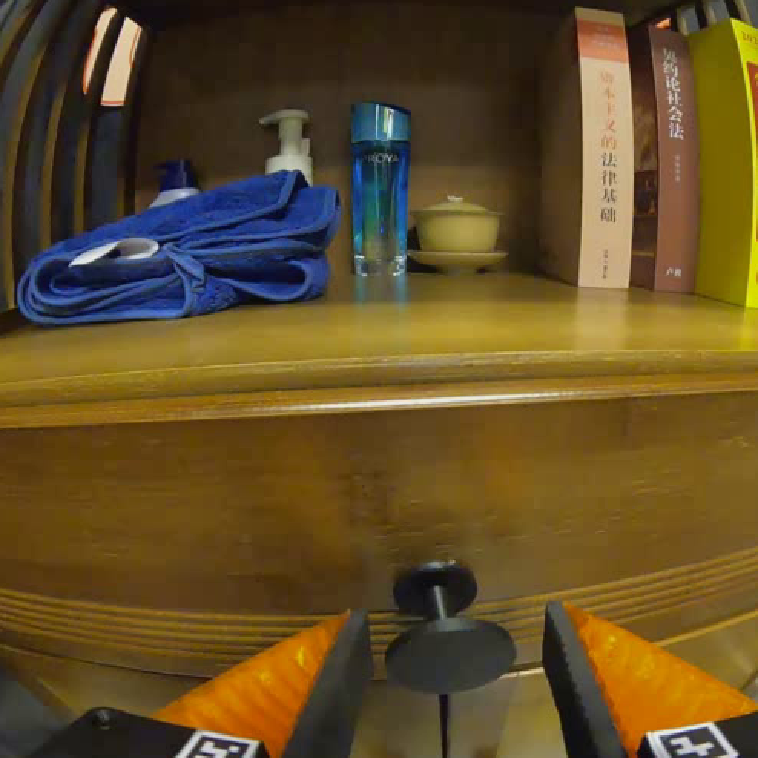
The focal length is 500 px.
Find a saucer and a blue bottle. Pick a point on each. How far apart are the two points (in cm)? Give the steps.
Saucer: at (459, 263), depth ≈ 38.8 cm
Blue bottle: at (378, 212), depth ≈ 38.7 cm
Offset across the image ≈ 8.8 cm
Depth offset = 38.8 - 38.7 = 0.1 cm
Straight-line distance = sqrt(offset across the image^2 + depth offset^2) = sqrt(8.8^2 + 0.1^2) = 8.8 cm
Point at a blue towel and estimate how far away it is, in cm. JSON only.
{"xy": [241, 235], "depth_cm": 21.9}
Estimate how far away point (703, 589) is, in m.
0.19
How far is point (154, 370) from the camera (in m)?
0.13
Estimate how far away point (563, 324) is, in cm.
18.8
